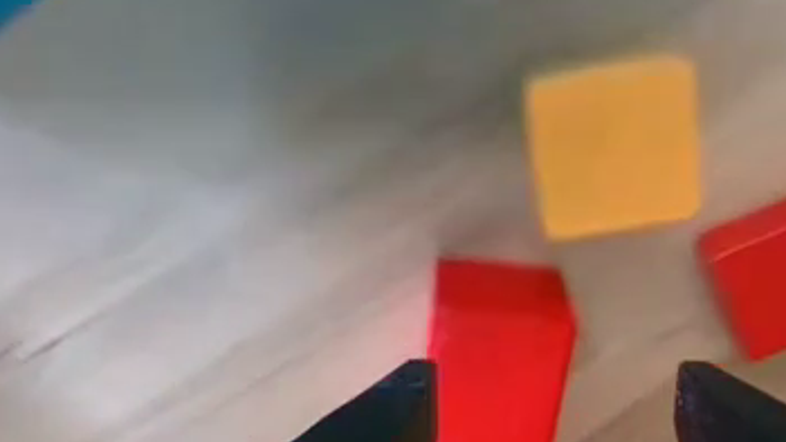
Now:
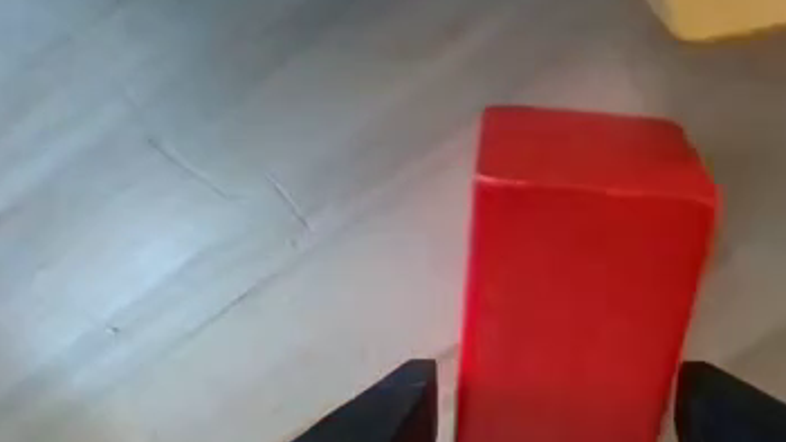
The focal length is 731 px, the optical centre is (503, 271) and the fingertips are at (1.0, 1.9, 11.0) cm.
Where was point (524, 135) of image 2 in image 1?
[462, 275]
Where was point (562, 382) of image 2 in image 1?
[488, 434]
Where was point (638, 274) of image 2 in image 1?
[531, 368]
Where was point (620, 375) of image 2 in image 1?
[520, 437]
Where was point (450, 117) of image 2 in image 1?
[410, 265]
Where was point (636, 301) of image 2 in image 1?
[530, 386]
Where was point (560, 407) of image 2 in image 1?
out of view
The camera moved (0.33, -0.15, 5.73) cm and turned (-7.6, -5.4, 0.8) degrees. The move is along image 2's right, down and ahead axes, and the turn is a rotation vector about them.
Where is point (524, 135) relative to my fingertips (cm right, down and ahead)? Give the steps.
In image 1: (462, 275)
Lens distortion: small
Corrected for the turn = (462, 275) rotated by (7.6, 5.4, -0.8) degrees = (530, 178)
Disparity in y = 178 - 135 = 43 px
Pixels from centre = 178 - 271 = -93 px
Depth = (focal length · move down - pixels from centre · move ahead) / disparity = (731 · (-0.15) - (-93) · 5.73) / 43 = (-109.65 - (-532.89)) / 43 = 423.24 / 43 = 9.8 cm
Right of the camera = (x - centre x) · depth / focal length = (524 - 503) · 9.8 / 731 = 0.3 cm
Down from the camera = (y - centre y) · depth / focal length = (135 - 271) · 9.8 / 731 = -1.8 cm
From the fingertips = (right, down, depth) - fingertips = (0.3, -1.8, 9.8) - (1.0, 1.9, 11.0) = (-0.7, -3.7, -1.2) cm
Is that point where the fingertips would close? no
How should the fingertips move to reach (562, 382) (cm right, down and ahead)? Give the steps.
In image 1: (488, 434)
Lens distortion: small
Corrected for the turn = (488, 434) rotated by (7.6, 5.4, -0.8) degrees = (558, 335)
Disparity in y = 335 - 382 = -47 px
Pixels from centre = 335 - 271 = 64 px
Depth = (focal length · move down - pixels from centre · move ahead) / disparity = (731 · (-0.15) - 64 · 5.73) / (-47) = (-109.65 - 366.72) / (-47) = -476.37 / (-47) = 10.1 cm
Right of the camera = (x - centre x) · depth / focal length = (562 - 503) · 10.1 / 731 = 0.8 cm
Down from the camera = (y - centre y) · depth / focal length = (382 - 271) · 10.1 / 731 = 1.5 cm
From the fingertips = (right, down, depth) - fingertips = (0.8, 1.5, 10.1) - (1.0, 1.9, 11.0) = (-0.2, -0.4, -0.9) cm
Is that point where the fingertips would close? yes
